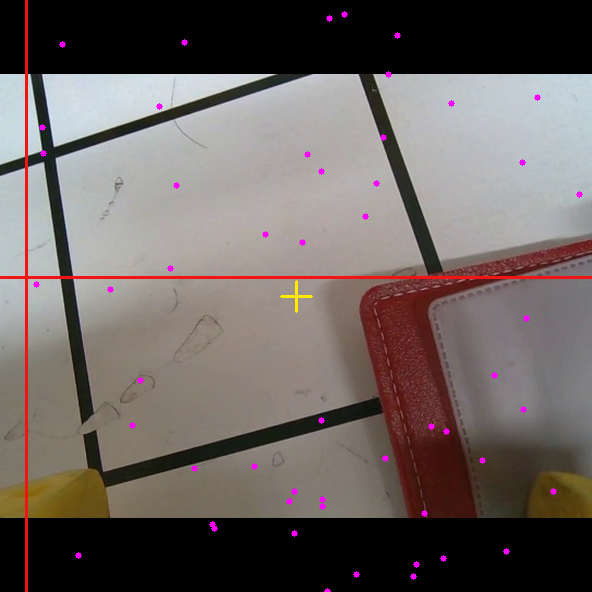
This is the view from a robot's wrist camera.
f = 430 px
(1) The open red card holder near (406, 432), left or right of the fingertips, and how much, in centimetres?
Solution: right 2.0
